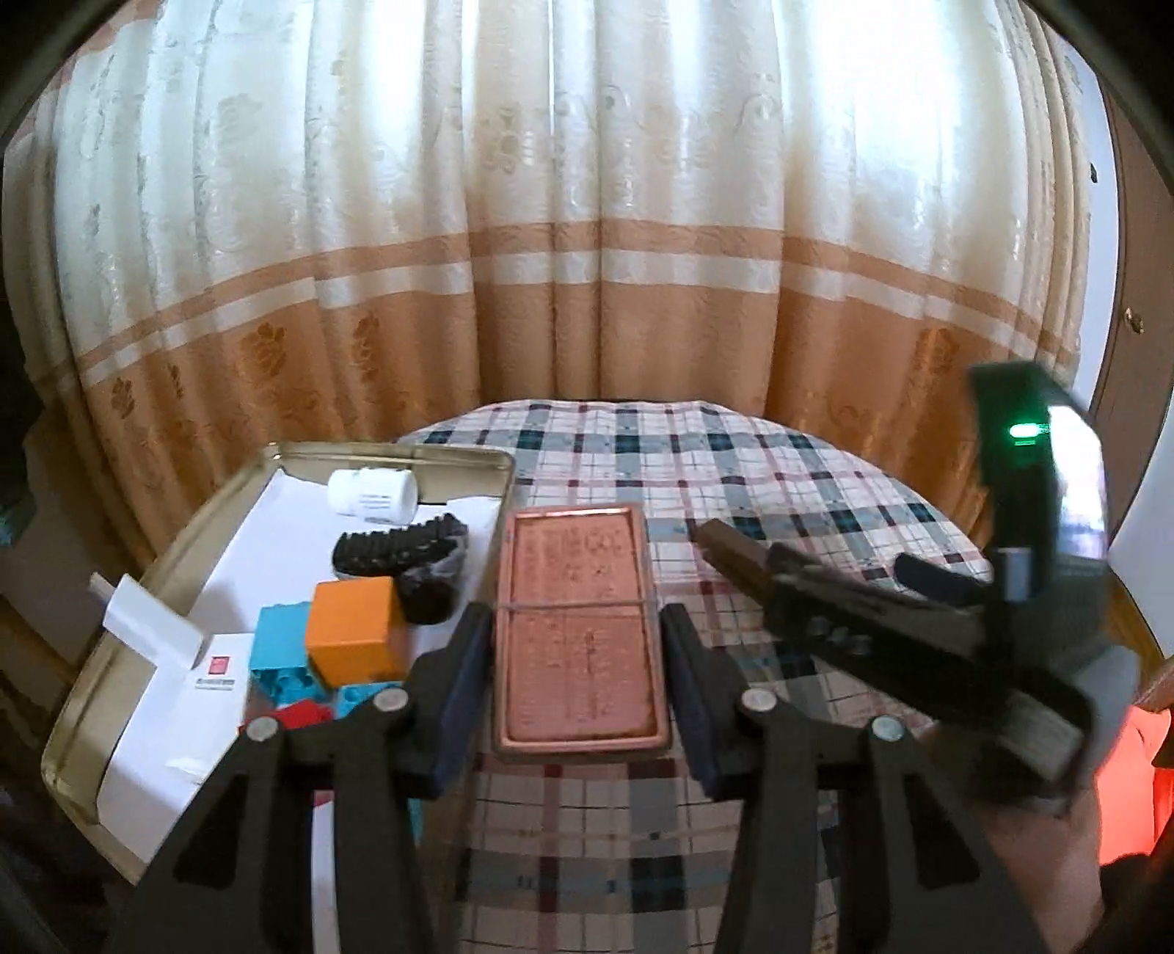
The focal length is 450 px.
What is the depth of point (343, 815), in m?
0.05
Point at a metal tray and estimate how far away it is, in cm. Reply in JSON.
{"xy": [483, 472], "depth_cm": 28.4}
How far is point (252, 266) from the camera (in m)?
0.41
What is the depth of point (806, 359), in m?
0.45
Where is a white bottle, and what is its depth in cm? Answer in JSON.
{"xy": [385, 494], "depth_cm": 26.1}
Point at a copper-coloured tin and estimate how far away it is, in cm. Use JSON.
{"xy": [580, 674], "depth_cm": 9.9}
